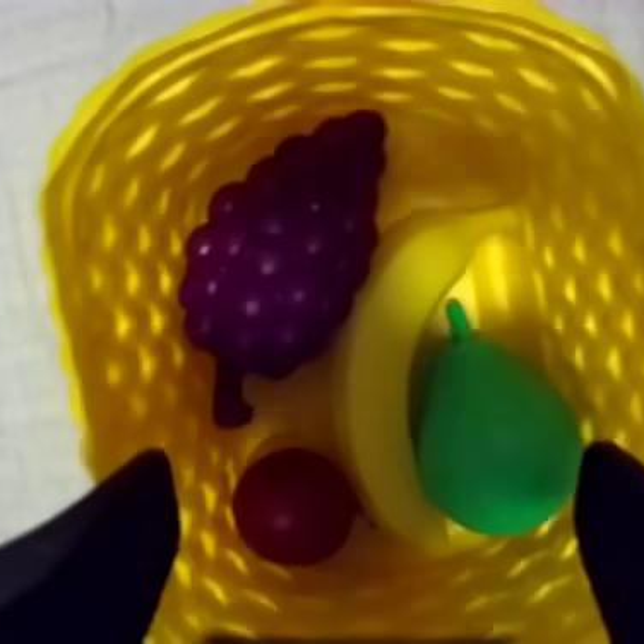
Estimate depth: the yellow basket.
Answer: 188 millimeters.
I need the width of the small red fruit.
Answer: 45 millimeters.
Quick one: is the grapes under 40 millimeters wide? (Y/N)
Answer: N.
What's your best estimate of how long the grapes is?
Answer: 110 millimeters.
Measure the straight-line distance from the banana @ [382, 369] to the grapes @ [278, 257].
Answer: 56 millimeters.
Is the breadth of the green pear smaller than 60 millimeters? (Y/N)
Answer: N.
